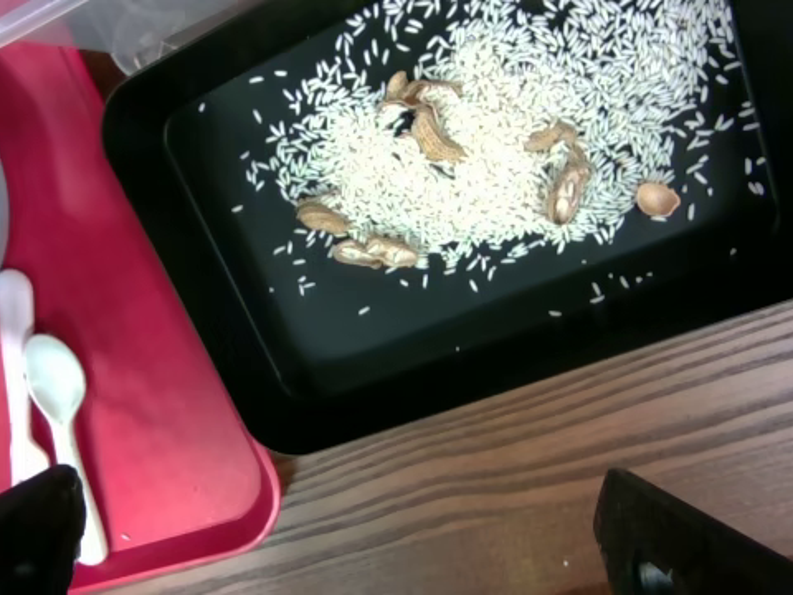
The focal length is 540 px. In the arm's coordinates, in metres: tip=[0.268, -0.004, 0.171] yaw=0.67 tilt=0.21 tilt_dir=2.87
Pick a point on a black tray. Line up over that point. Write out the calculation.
Black tray: pixel (334, 374)
Spot straight below the gripper: (384, 274)
Gap right in the image ≈ -0.026 m
Gap up in the image ≈ -0.056 m
Image right, in the arm's axes = (cos(yaw), sin(yaw)) = (cos(0.67), sin(0.67)) = (0.784, 0.621)
Image up, in the arm's axes = (-sin(yaw), cos(yaw)) = (-0.621, 0.784)
Move = gap right × image right + gap up × image up = -0.026 × (0.784, 0.621) + (-0.056) × (-0.621, 0.784) = (0.014, -0.060) m
Target = tip + move = (0.268, -0.004) + (0.014, -0.060) = (0.282, -0.064) m
Length of the move = √(0.014² + (-0.060)²) = 0.062 m
Lined up to begin with (within 0.02 m)? 0.062 ≥ 0.02, so no
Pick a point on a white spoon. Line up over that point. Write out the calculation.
White spoon: pixel (55, 377)
Spot straight below the gripper: (384, 274)
Gap right in the image ≈ -0.185 m
Gap up in the image ≈ -0.066 m
Image right, in the arm's axes = (cos(yaw), sin(yaw)) = (cos(0.67), sin(0.67)) = (0.784, 0.621)
Image up, in the arm's axes = (-sin(yaw), cos(yaw)) = (-0.621, 0.784)
Move = gap right × image right + gap up × image up = -0.185 × (0.784, 0.621) + (-0.066) × (-0.621, 0.784) = (-0.104, -0.167) m
Target = tip + move = (0.268, -0.004) + (-0.104, -0.167) = (0.164, -0.171) m
Length of the move = √((-0.104)² + (-0.167)²) = 0.197 m
Lined up to begin with (within 0.02 m)? 0.197 ≥ 0.02, so no
